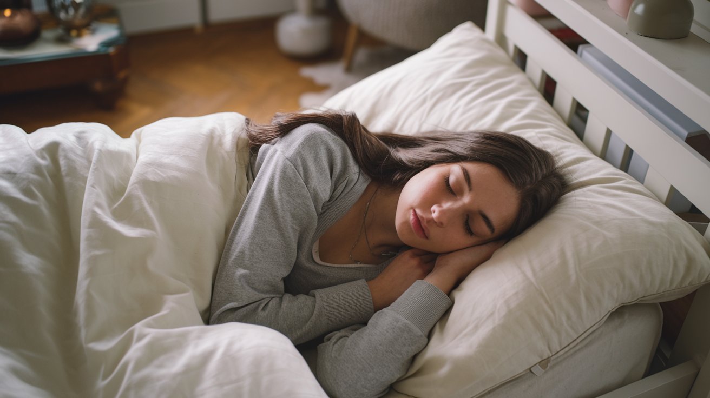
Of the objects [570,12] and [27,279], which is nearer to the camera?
[27,279]

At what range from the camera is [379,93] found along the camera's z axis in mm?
1455

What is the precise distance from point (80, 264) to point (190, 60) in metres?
1.99

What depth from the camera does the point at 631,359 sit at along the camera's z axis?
1.01 m

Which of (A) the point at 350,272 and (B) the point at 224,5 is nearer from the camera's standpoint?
(A) the point at 350,272

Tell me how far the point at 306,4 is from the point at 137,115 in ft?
2.97

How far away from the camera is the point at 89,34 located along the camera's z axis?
224cm

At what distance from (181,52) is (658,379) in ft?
7.85

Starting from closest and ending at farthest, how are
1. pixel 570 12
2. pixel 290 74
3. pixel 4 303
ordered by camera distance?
pixel 4 303 < pixel 570 12 < pixel 290 74

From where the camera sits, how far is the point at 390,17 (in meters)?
2.29

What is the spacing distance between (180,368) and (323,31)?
214cm

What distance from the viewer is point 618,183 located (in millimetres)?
1069

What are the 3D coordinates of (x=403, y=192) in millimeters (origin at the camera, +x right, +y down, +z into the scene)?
(86, -12, 1084)

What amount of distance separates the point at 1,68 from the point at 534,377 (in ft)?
6.51

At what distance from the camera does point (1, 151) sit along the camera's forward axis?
1040mm

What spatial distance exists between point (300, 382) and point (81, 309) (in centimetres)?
33

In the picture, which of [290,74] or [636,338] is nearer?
[636,338]

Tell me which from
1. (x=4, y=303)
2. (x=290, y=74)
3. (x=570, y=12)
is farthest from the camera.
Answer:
(x=290, y=74)

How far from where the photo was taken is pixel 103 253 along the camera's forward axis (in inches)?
35.6

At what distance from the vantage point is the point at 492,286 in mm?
967

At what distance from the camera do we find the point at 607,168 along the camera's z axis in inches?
43.8

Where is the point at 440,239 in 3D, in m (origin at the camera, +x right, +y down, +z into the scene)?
(0.14, 0.07, 1.03)

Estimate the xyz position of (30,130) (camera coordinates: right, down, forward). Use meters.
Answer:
(-1.14, -0.24, 2.13)
